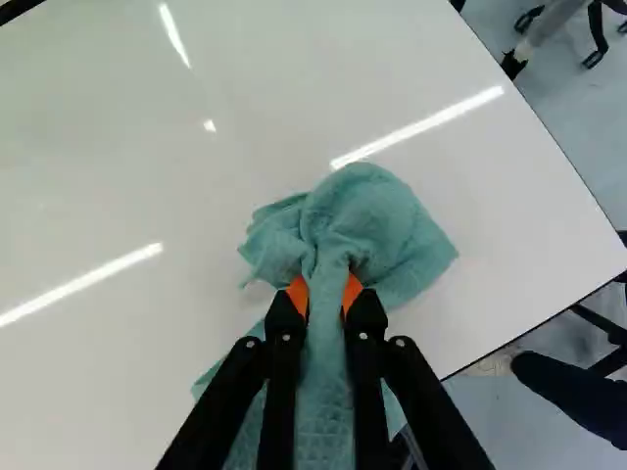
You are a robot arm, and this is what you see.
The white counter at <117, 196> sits 225mm from the camera.
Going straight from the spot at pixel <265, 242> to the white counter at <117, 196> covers 183mm.
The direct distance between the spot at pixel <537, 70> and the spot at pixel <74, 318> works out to 1870mm.
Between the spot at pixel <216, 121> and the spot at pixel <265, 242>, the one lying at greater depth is the spot at pixel <216, 121>.
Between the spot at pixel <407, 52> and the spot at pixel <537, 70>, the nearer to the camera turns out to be the spot at pixel <407, 52>.
